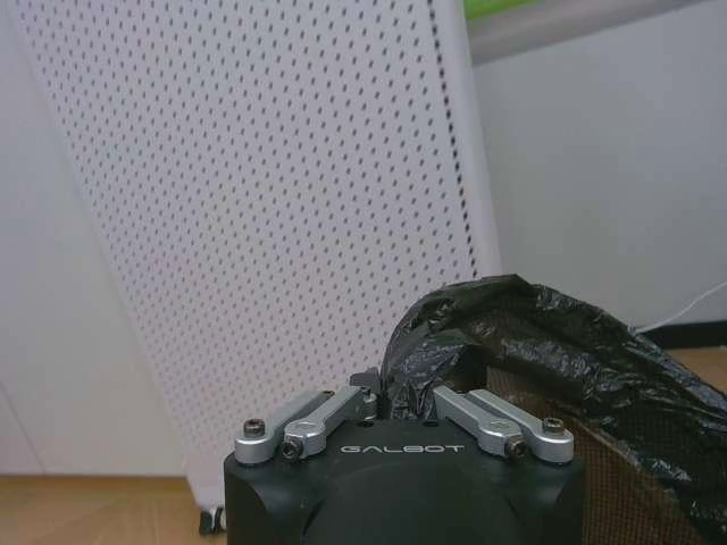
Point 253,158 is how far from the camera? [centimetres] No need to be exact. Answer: It's about 57 cm away.
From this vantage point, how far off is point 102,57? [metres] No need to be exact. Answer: Approximately 0.57 m.
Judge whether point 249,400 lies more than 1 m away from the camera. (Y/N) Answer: N.
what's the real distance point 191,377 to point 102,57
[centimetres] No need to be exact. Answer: Around 47 cm.
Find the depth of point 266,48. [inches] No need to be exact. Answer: 20 in or so.
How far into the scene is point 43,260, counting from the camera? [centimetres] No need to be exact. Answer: Around 77 cm.
